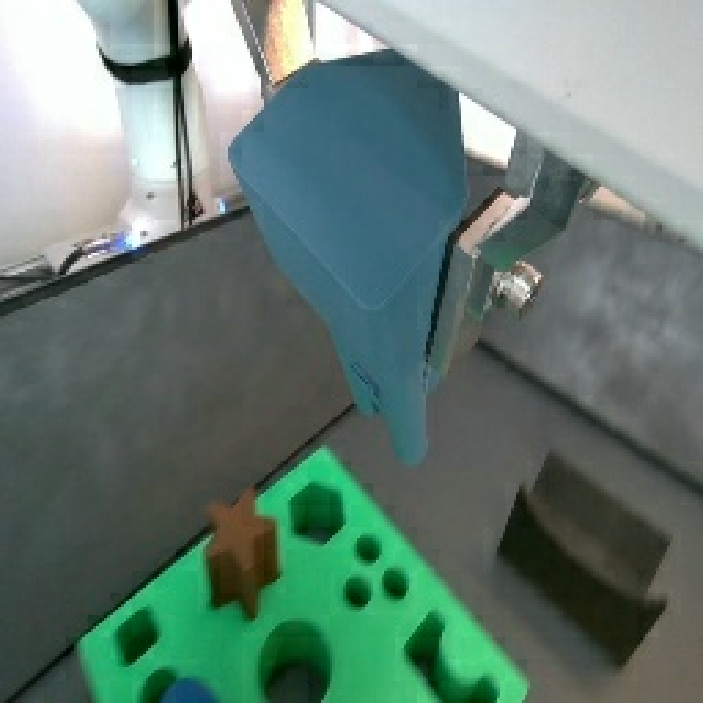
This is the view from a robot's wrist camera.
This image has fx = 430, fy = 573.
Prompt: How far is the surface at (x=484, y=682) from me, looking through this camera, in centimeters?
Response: 31.1 centimeters

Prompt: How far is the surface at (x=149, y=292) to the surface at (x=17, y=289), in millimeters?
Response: 429 millimeters

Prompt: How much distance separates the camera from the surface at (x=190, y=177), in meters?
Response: 0.587 meters

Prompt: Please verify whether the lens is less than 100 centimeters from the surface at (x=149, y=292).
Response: yes

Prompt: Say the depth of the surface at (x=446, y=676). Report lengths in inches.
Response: 12.4 inches

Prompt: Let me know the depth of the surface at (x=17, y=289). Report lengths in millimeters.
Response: 685 millimeters

